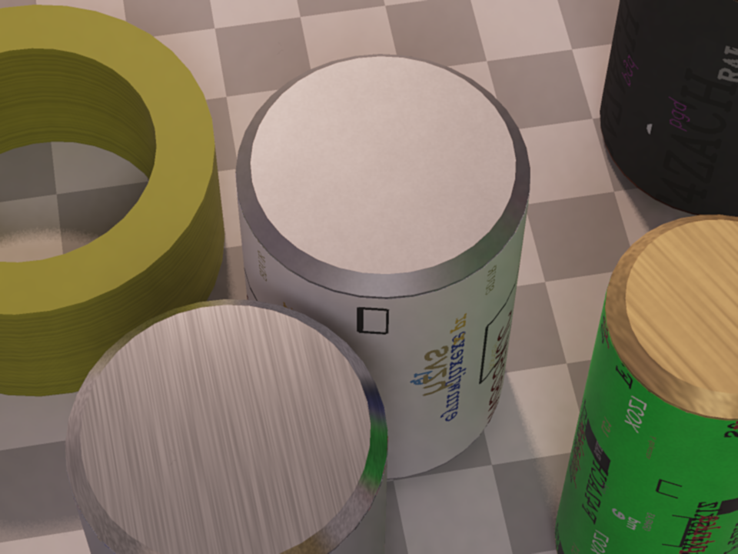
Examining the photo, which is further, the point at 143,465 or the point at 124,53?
the point at 124,53

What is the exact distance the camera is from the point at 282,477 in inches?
16.39

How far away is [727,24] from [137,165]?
0.641 ft

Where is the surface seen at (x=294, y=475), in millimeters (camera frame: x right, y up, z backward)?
(-17, -44, -417)

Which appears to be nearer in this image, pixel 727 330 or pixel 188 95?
pixel 727 330

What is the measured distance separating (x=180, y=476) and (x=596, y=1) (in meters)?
0.283

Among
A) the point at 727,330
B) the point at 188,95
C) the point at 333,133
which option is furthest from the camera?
the point at 188,95

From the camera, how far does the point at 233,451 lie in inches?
16.52

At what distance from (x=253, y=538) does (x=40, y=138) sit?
22.9cm

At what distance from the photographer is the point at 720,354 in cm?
40.6

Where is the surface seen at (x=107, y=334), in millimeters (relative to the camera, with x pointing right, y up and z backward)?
(-75, -16, -532)

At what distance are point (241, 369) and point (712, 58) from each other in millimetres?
174

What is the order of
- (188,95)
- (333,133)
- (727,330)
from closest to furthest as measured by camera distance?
(727,330) < (333,133) < (188,95)

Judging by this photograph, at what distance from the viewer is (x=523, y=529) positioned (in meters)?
0.529

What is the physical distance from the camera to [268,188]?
0.457 m

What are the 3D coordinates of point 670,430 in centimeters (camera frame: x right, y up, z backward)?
(6.7, -3.4, -41.4)

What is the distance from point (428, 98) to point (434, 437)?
101 millimetres

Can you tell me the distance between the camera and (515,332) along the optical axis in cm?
56.3

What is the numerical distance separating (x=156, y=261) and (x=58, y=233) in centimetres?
7.2

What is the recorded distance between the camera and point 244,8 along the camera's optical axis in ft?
2.064

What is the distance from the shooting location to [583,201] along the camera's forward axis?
589mm

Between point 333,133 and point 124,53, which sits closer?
point 333,133

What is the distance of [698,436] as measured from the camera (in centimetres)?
41.1
